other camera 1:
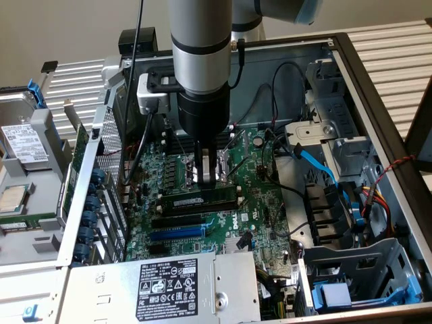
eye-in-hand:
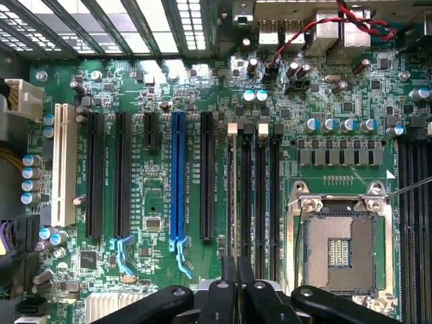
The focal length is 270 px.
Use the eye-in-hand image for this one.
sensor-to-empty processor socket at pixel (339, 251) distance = 0.19 m
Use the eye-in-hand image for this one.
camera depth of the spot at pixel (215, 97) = 0.20 m
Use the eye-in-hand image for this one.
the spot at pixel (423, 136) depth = 0.17 m
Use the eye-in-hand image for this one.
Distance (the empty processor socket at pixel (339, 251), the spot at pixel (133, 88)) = 0.19 m
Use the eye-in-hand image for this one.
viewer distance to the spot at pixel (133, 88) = 0.20 m
